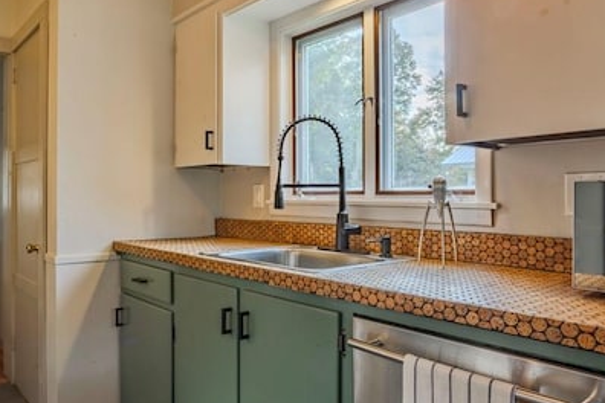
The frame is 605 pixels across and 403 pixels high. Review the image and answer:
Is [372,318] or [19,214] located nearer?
[372,318]

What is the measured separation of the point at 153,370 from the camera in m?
2.13

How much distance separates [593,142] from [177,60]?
197 centimetres

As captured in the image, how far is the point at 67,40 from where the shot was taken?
223 centimetres

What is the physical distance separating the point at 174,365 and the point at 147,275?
0.42m

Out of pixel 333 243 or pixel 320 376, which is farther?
pixel 333 243

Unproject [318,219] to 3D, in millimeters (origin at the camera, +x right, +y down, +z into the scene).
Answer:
(65, 79, 2267)

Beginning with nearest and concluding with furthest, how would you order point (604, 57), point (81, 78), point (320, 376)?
point (604, 57) → point (320, 376) → point (81, 78)

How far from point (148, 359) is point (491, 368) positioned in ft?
5.17

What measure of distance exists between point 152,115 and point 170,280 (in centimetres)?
101

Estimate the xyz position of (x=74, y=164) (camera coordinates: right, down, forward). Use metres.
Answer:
(-1.12, -0.18, 2.25)

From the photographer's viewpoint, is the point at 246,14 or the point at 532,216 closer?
the point at 532,216

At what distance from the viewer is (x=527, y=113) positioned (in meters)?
1.32

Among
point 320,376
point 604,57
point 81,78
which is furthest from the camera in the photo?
point 81,78

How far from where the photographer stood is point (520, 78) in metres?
1.32

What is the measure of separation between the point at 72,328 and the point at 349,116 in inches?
65.6

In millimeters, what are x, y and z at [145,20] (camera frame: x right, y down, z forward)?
(-852, -984, 2526)

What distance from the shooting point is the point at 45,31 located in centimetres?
231

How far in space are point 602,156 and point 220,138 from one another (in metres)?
1.52

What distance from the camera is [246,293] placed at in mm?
1639

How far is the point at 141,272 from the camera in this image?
2.21 metres

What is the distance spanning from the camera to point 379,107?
211cm

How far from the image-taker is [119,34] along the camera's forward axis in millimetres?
2420
